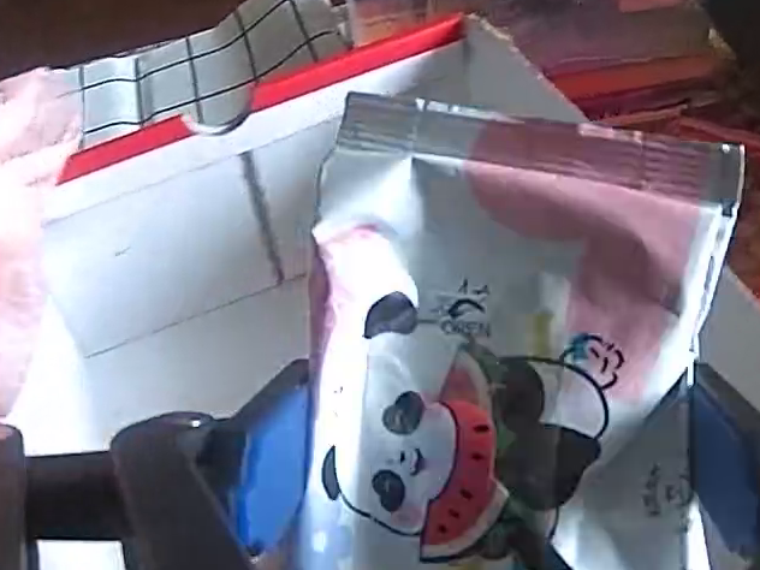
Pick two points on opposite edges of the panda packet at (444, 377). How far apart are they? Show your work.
Real size ≈ 5.6 cm
Edges: (314, 370), (687, 392)
Size in the image = sqrt((687 - 314)^2 + (392 - 370)^2) = 374 px
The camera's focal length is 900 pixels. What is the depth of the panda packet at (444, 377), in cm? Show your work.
Distance from the camera = focal length * real size / size in the image = 900 * 5.6 / 374 = 13.5 cm
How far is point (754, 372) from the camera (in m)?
0.26
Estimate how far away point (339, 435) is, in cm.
12.7
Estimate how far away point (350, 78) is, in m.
0.35
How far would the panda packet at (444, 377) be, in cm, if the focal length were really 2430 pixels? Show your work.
Distance from the camera = focal length * real size / size in the image = 2430 * 5.6 / 374 = 36.4 cm
